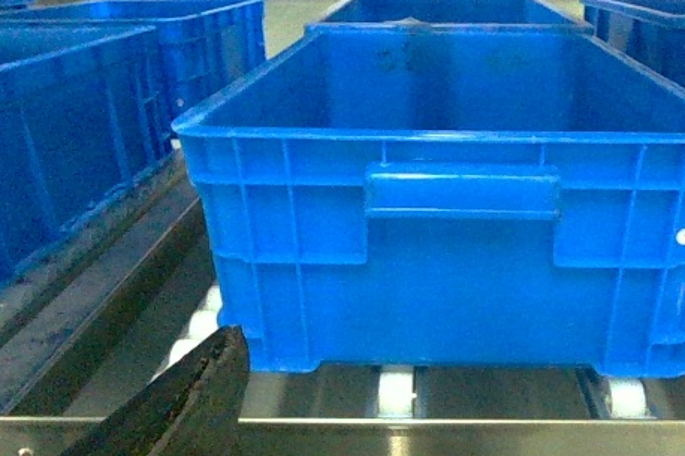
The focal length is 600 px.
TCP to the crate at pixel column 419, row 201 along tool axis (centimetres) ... 20.4
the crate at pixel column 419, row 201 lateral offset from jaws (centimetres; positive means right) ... -2.0
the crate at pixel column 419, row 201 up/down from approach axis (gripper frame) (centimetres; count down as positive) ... 8.2
